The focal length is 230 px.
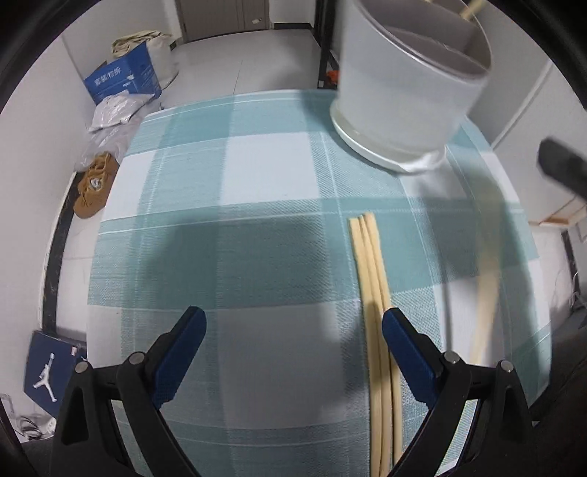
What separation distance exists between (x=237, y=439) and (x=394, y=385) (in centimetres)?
10.0

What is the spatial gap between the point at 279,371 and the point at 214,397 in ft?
0.144

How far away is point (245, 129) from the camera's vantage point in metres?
0.184

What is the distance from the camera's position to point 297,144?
0.585 ft

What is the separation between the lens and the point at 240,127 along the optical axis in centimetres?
18.5

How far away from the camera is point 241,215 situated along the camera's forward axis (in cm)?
15.2

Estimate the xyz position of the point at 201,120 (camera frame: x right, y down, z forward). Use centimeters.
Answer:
(-9.4, -13.3, 19.0)

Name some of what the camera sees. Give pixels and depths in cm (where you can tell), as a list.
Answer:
- checked tablecloth [257,176]: 16.4 cm
- single chopstick [486,293]

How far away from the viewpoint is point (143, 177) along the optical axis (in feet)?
0.535

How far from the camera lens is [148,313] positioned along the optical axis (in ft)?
0.404

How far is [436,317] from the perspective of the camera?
0.421 ft

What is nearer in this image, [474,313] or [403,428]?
[403,428]

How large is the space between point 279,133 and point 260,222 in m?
0.091

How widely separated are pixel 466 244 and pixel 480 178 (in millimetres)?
101

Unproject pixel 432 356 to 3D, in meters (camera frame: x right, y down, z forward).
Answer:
(0.053, 0.040, 0.067)

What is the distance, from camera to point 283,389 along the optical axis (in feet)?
0.367

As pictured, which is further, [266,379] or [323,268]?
[323,268]
